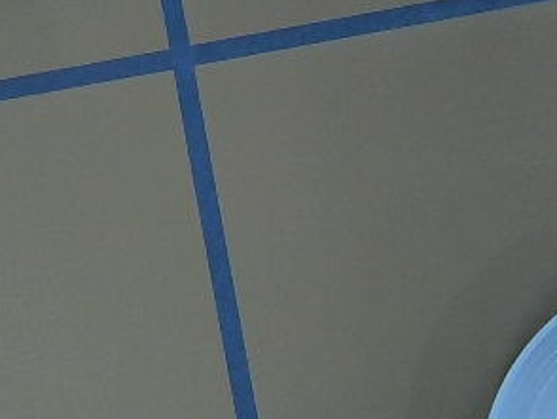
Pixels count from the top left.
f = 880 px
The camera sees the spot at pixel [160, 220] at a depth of 41 centimetres.
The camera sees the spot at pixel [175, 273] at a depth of 41 centimetres.
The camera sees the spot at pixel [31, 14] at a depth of 41 centimetres.
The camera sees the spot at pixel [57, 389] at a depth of 41 centimetres.
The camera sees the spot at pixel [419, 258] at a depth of 42 centimetres.
